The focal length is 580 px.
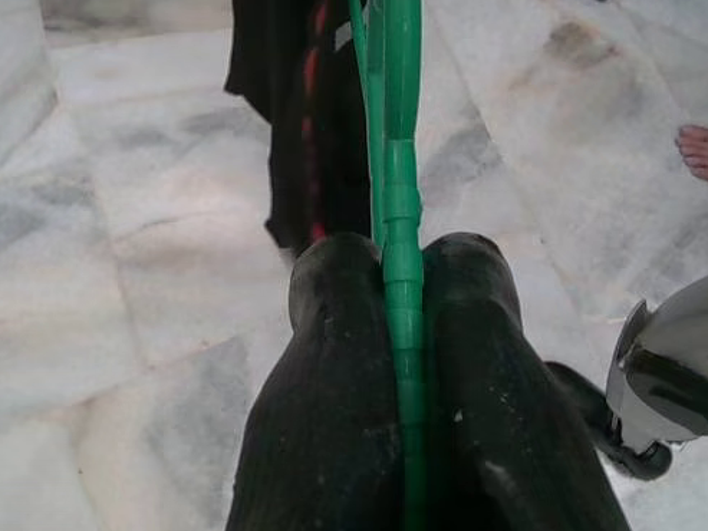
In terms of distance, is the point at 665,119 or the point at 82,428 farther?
the point at 665,119

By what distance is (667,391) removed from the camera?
402mm

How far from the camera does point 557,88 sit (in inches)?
36.19

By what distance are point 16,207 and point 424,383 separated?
2.980ft

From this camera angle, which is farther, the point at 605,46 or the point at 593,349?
the point at 605,46

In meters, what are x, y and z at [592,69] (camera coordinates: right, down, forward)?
(0.391, -0.320, 0.932)

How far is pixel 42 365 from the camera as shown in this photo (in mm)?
756

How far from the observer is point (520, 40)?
0.947 meters

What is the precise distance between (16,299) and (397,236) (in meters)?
0.842

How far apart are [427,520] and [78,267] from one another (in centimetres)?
82.9

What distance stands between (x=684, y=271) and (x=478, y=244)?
2.840 ft

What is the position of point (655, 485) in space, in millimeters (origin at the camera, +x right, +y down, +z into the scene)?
(382, 279, 735)

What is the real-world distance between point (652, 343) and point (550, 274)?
16.36 inches

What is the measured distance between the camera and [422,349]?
0.074m

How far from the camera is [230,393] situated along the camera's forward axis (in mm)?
767

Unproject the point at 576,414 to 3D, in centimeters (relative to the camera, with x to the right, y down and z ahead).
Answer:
(2.6, 1.7, 6.7)

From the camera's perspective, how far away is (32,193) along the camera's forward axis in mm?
833

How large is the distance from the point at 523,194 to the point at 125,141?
603 mm

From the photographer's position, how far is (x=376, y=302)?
0.078 meters

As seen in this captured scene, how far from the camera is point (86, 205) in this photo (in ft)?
2.720

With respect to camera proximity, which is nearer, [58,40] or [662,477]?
[662,477]
